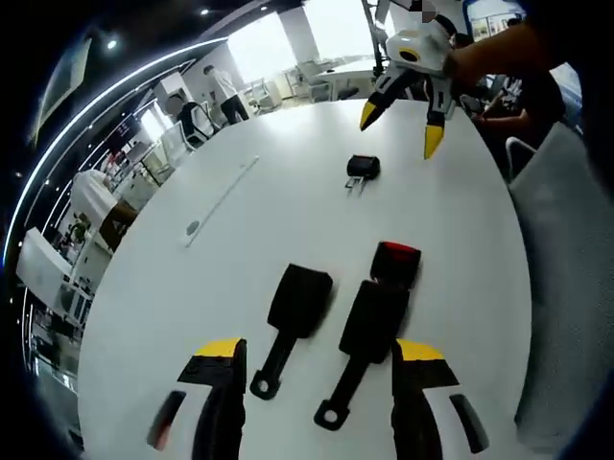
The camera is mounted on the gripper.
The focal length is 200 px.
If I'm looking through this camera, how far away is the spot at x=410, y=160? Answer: Around 32.6 centimetres.
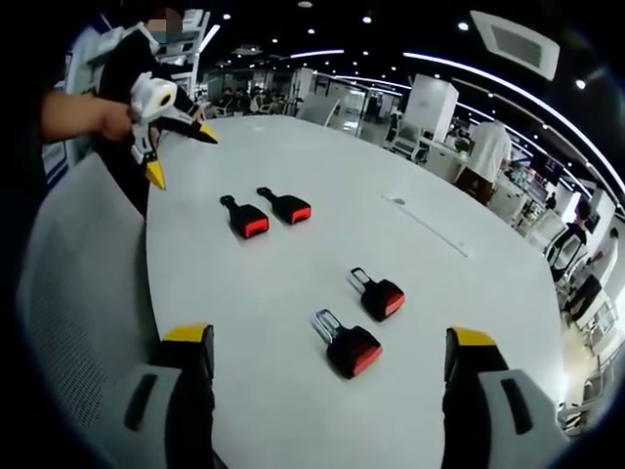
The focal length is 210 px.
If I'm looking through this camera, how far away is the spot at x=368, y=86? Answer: Around 544.0 centimetres.
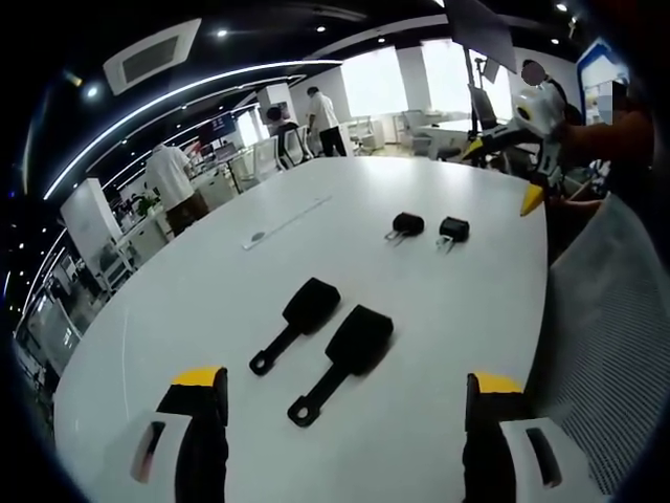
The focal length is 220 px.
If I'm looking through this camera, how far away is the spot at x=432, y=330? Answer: Around 24.7 centimetres.
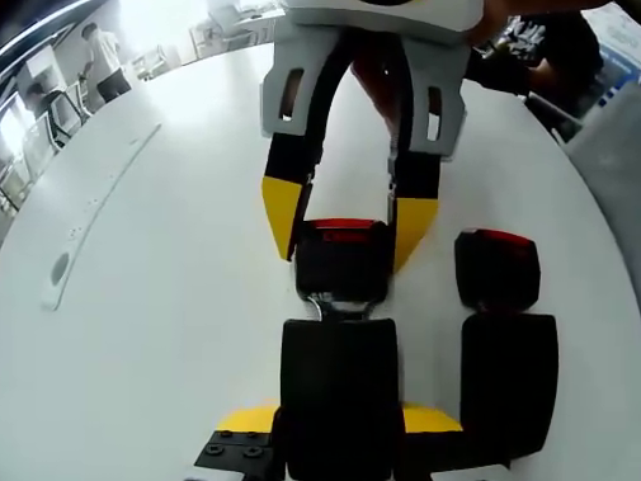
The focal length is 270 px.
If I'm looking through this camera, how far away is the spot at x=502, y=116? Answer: Around 26.6 centimetres.
